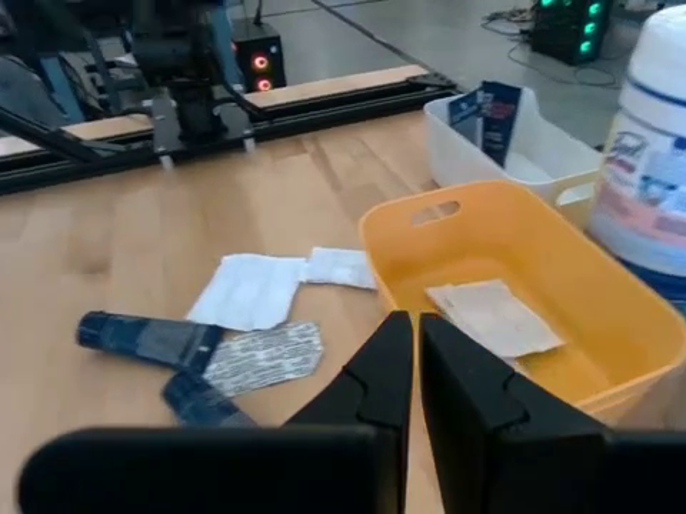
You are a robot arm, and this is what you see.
**How far apart, point to point, are pixel 346,271 and the yellow tray at 520,286 (millimetres)?**
about 151 millimeters

**How far apart, point to point, are pixel 115,153 and pixel 402,83 (millimetres)?**
about 423 millimeters

**How far apart, point to point, are pixel 122,327 and pixel 593,124 (millimetres)?**
about 2657 millimeters

**How far apart, point to point, are pixel 545,50 and pixel 120,270 (millimetres)?**
about 3604 millimeters

**Tell which is farther away: the yellow tray at 520,286 or pixel 115,153.**
pixel 115,153

**In this image, which is closer: pixel 545,50 or pixel 122,327?**
pixel 122,327

**What is the distance between the camera and pixel 120,270 (millimetres)?**
about 455 millimeters

**whats closer to the camera pixel 346,271 or pixel 593,124**
pixel 346,271

